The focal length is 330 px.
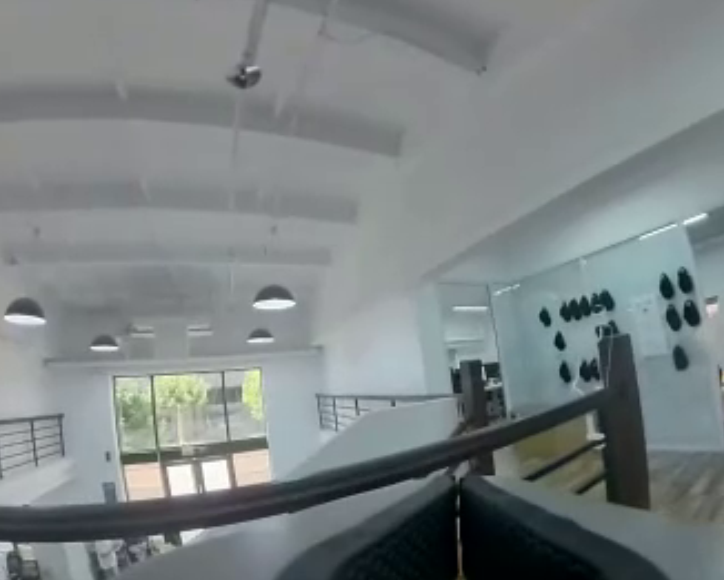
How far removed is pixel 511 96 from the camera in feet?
7.020

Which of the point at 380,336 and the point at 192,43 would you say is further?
the point at 380,336

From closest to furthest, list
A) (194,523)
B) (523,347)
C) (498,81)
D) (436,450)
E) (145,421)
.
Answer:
(194,523), (436,450), (498,81), (523,347), (145,421)

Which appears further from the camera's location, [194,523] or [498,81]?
[498,81]

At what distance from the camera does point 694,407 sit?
2060 mm

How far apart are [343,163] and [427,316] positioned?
2.077m

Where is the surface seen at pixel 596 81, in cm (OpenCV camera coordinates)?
(128.6, -128.3, 149.2)

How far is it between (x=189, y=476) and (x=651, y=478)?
25.071 feet

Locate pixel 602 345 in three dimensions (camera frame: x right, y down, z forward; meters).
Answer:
(1.239, 0.283, 1.431)

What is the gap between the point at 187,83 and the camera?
269.1cm

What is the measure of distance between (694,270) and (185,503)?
12.678 feet

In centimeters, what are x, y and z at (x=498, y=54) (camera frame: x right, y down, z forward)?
(96.4, -189.2, 221.5)

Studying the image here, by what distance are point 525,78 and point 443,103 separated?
41.01 inches

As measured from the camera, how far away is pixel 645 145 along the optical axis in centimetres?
124.9

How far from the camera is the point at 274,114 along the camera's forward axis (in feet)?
10.512

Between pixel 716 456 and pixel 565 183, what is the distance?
2.866 metres

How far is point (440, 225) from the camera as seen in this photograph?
296.1cm

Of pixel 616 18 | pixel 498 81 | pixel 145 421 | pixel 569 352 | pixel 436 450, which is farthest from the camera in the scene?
pixel 145 421

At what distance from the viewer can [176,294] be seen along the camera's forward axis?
620.2 centimetres

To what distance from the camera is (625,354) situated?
4.466 ft

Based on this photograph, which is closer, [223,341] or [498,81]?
[498,81]

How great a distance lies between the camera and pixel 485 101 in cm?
240.6

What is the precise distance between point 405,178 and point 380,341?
2.122m
